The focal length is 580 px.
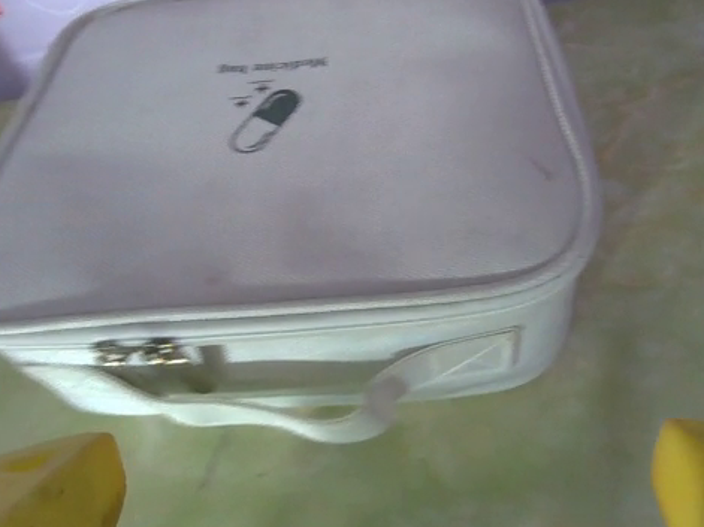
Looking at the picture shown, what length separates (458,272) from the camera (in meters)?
0.188

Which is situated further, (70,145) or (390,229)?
(70,145)

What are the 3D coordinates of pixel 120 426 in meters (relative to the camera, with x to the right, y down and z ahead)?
(-0.109, 0.076, 0.282)

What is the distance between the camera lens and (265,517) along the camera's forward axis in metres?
0.247

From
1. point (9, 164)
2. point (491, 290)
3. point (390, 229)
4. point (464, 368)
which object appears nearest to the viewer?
point (491, 290)

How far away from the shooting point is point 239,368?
0.707 ft

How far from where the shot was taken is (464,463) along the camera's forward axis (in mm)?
244

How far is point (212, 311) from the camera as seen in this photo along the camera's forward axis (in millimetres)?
198

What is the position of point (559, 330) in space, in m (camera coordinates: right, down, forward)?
(0.084, 0.027, 0.233)

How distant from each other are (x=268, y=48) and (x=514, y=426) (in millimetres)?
209

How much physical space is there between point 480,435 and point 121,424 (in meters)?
0.166

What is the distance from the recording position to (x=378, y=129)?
9.22 inches

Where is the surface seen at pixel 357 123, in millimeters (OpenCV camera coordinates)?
(3, -59, 239)

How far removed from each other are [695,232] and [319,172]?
0.648 feet

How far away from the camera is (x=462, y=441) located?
0.250 meters

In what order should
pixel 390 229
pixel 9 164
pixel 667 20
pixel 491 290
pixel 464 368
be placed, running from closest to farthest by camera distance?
pixel 491 290 → pixel 390 229 → pixel 464 368 → pixel 9 164 → pixel 667 20

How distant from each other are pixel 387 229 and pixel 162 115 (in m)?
0.128

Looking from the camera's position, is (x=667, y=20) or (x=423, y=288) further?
(x=667, y=20)

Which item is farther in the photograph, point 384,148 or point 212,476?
point 212,476

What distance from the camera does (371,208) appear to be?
212 millimetres

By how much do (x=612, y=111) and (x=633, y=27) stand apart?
8.9 cm

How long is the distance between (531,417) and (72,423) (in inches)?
8.41

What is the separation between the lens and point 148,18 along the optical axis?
31.4 centimetres
